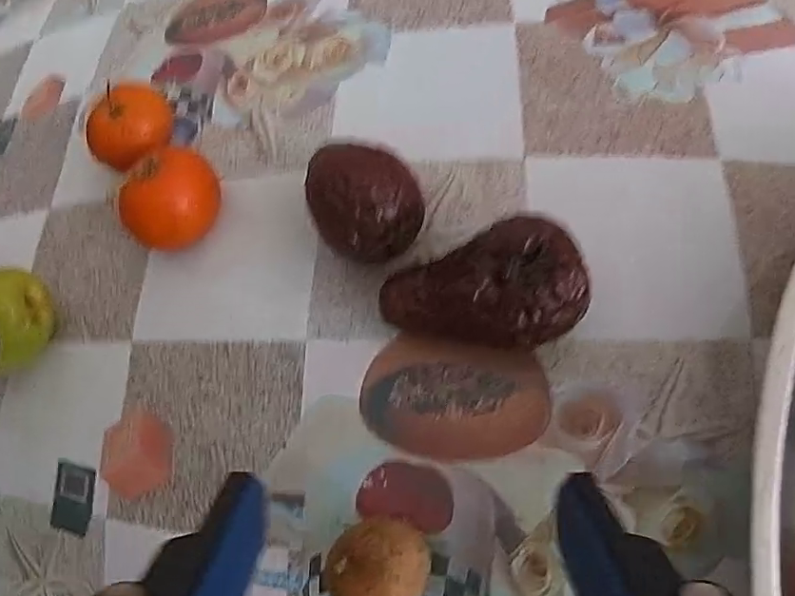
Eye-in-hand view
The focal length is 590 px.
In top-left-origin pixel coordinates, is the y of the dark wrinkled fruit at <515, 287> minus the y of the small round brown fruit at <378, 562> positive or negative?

negative

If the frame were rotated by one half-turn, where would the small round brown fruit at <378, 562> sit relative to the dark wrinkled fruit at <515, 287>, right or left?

right

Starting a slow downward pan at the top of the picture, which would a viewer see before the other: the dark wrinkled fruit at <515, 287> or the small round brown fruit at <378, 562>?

the dark wrinkled fruit

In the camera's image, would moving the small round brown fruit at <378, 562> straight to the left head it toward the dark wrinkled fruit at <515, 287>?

no

